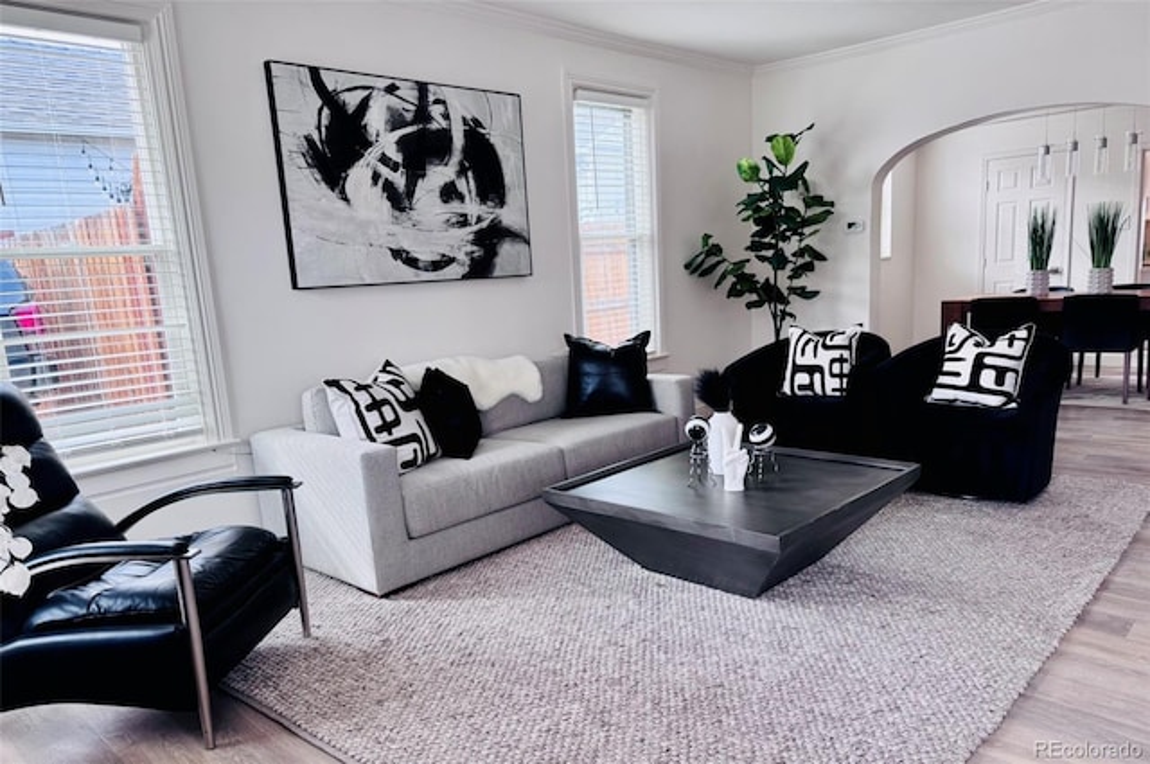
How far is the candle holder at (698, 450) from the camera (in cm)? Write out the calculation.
Endpoints: (696, 415), (696, 483)
True span ≈ 28.1 cm
Span in the image = 483 − 415 = 68 px
Focal length ≈ 760 px
Distance from the camera = focal length × true span / span in the image = 760 × 28.1 / 68 = 314.1 cm
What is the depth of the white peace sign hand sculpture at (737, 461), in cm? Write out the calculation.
Endpoints: (737, 423), (735, 492)
True span ≈ 25.7 cm
Span in the image = √((737 − 735)² + (492 − 423)²) = 69 px
Distance from the camera = focal length × true span / span in the image = 760 × 25.7 / 69 = 283.1 cm
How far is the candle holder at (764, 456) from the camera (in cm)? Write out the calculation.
Endpoints: (759, 422), (761, 482)
True span ≈ 23.7 cm
Span in the image = √((761 − 759)² + (482 − 422)²) = 60 px
Distance from the camera = focal length × true span / span in the image = 760 × 23.7 / 60 = 300.2 cm
